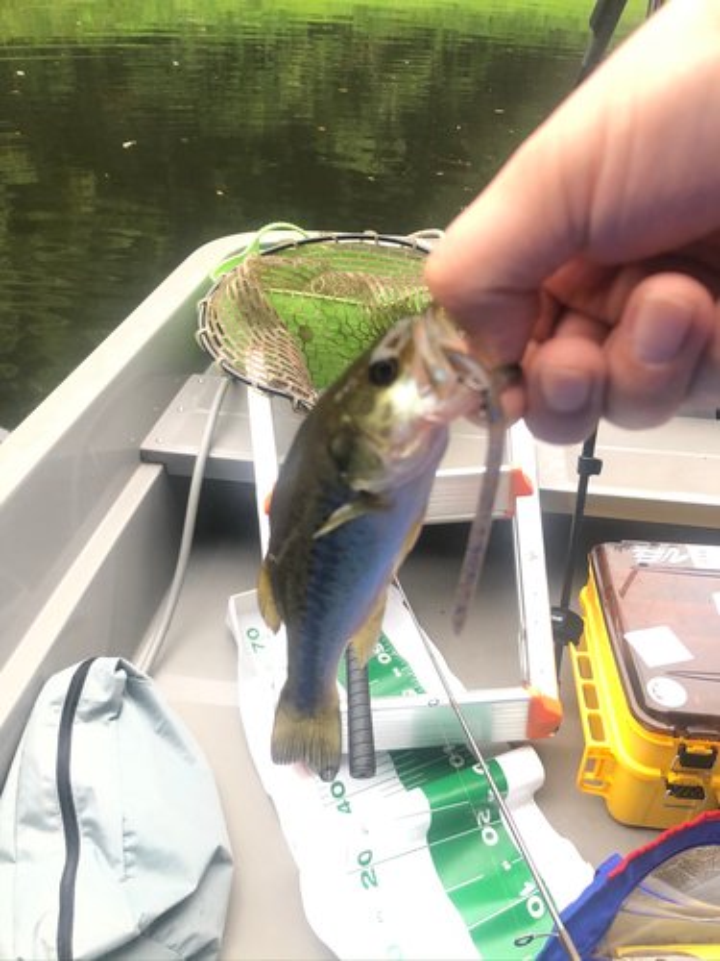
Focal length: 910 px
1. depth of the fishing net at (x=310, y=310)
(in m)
1.43
